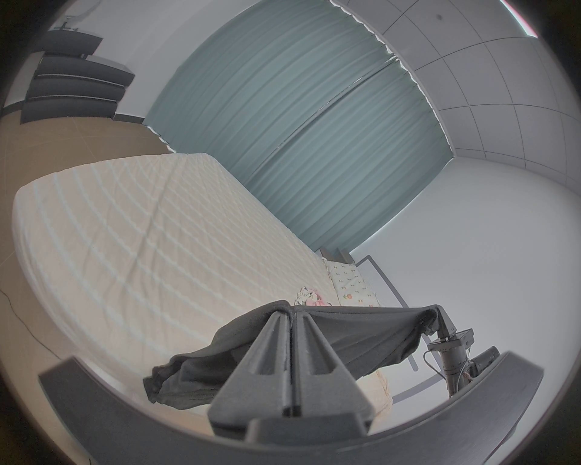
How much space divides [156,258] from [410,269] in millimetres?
1837

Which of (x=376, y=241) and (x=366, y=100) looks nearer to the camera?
(x=366, y=100)

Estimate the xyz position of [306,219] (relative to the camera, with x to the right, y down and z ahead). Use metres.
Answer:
(0.216, -0.162, 1.950)

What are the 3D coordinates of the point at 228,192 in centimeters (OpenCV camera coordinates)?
(-44.2, -29.0, 108.2)

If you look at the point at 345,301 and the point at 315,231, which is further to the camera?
the point at 315,231

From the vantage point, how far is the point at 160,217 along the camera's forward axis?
0.468 meters

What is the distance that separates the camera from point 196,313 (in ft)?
1.201

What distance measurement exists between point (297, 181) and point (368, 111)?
1181 millimetres

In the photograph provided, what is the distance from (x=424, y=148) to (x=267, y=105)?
81.02 inches

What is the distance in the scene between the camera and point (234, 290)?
542 mm

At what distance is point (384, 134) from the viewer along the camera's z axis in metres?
1.501

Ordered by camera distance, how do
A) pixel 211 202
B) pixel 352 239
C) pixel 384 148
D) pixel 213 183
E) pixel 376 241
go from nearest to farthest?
pixel 211 202, pixel 213 183, pixel 384 148, pixel 376 241, pixel 352 239

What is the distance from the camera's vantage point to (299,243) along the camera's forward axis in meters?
1.550

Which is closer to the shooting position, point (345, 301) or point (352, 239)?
point (345, 301)

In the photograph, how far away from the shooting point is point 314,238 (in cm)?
207.1

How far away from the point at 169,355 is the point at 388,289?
1.655 metres

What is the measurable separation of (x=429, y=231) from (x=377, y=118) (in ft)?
4.616

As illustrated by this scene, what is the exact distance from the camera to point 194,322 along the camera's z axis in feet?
1.128

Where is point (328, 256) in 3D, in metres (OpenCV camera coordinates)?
(0.531, 0.330, 2.070)

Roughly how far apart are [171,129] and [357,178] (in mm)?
2353

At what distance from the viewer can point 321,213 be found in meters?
1.921

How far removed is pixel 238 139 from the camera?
60.20 inches

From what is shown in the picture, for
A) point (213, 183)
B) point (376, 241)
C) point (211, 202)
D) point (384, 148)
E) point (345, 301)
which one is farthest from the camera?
point (376, 241)
